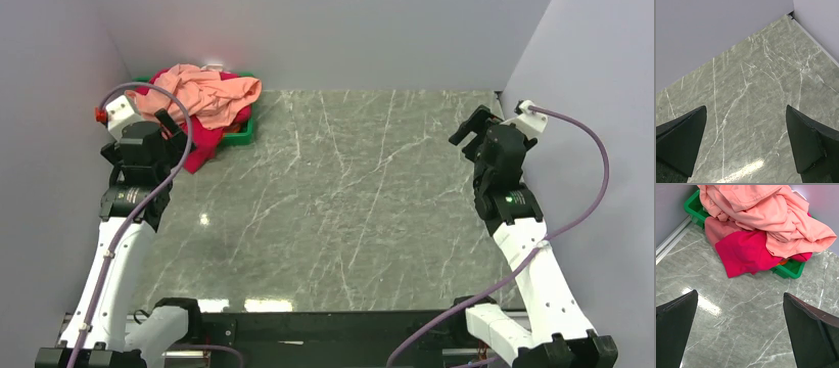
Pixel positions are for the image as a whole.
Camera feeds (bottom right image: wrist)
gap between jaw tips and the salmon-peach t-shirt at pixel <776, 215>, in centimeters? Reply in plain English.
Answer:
Straight-line range from the fingertips to the salmon-peach t-shirt at pixel <776, 215>: 26.2 centimeters.
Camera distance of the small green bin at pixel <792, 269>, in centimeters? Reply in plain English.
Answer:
The picture puts the small green bin at pixel <792, 269> at a depth of 45.7 centimeters.
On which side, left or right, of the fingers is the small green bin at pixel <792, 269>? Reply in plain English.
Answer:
With respect to the fingers, the small green bin at pixel <792, 269> is located on the right.
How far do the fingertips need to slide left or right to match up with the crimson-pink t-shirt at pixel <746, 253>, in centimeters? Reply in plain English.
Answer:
The arm's lateral step to align the jaws with the crimson-pink t-shirt at pixel <746, 253> is 0.5 centimeters right.
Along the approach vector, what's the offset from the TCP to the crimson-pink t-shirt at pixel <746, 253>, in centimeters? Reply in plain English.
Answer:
The gripper's remaining advance to be level with the crimson-pink t-shirt at pixel <746, 253> is 20.4 centimeters.
